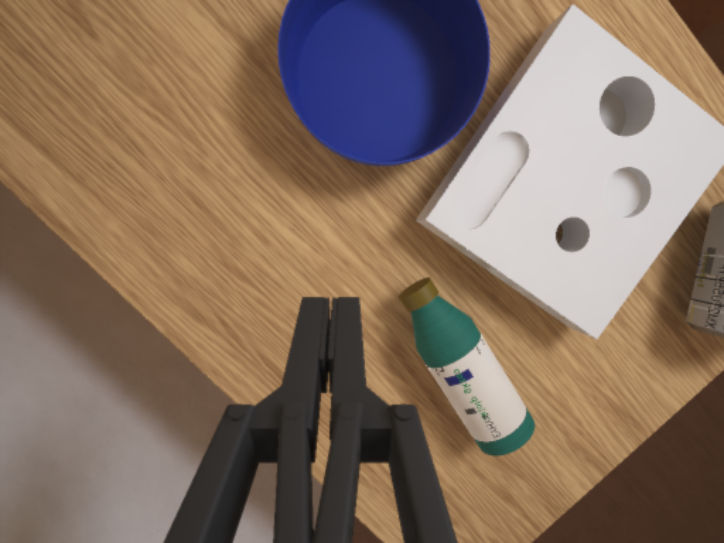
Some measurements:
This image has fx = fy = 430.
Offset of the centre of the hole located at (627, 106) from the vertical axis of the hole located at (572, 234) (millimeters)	105 millimetres
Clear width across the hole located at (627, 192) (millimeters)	40 millimetres
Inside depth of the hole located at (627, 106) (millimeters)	33 millimetres
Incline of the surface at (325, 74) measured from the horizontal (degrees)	0 deg
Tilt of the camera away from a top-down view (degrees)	7 deg
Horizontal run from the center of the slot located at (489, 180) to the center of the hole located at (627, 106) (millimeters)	120 millimetres
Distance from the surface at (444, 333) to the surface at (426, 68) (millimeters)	215 millimetres
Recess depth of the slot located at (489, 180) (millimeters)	6 millimetres
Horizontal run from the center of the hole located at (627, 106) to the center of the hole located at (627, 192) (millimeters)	65 millimetres
